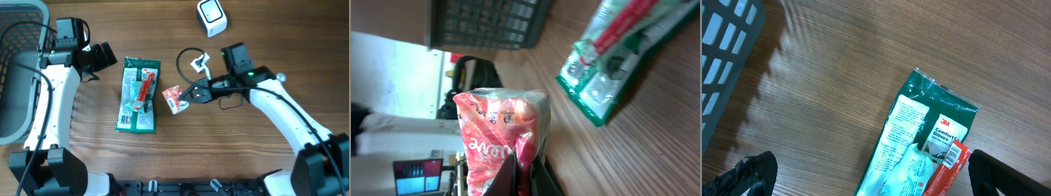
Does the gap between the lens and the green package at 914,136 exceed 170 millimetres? yes
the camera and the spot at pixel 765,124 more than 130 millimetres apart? yes
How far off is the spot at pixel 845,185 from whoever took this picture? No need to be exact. Estimated at 267 millimetres.
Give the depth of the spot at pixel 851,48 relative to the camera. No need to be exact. Roughly 266 millimetres from the viewpoint.
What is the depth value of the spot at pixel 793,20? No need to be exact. Approximately 252 millimetres.
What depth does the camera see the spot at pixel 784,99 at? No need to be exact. Around 251 millimetres.
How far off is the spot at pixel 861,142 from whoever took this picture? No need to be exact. I'd estimate 270 millimetres.
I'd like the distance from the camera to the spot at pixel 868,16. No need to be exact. The depth is 270 millimetres.
